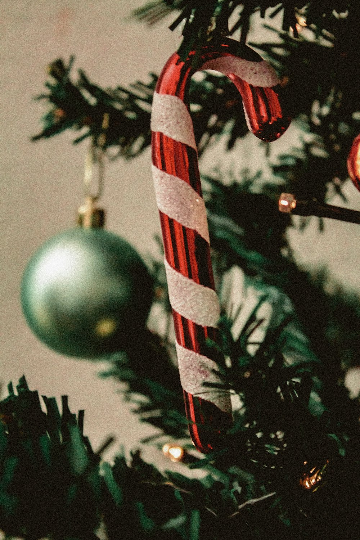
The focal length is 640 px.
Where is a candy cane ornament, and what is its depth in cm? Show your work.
Pixel: (193, 216)
Edges: (196, 446), (212, 41)
Apparent size = sqrt((212 - 196)**2 + (446 - 41)**2) = 405 px
Physical size ~ 12.2 cm
Distance from the camera = focal length * physical size / apparent size = 640 * 12.2 / 405 = 19.3 cm
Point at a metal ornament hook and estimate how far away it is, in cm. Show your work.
Pixel: (93, 161)
Edges: (92, 201), (105, 112)
Apparent size = sqrt((105 - 92)**2 + (201 - 112)**2) = 90 px
Physical size ~ 4.2 cm
Distance from the camera = focal length * physical size / apparent size = 640 * 4.2 / 90 = 29.9 cm
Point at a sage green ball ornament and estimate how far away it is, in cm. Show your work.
Pixel: (86, 293)
Edges: (23, 277), (149, 308)
Apparent size = sqrt((149 - 23)**2 + (308 - 277)**2) = 130 px
Physical size ~ 5.5 cm
Distance from the camera = focal length * physical size / apparent size = 640 * 5.5 / 130 = 27.1 cm
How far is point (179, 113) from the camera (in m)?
0.193
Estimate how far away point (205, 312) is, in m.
0.194
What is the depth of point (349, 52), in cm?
21.5
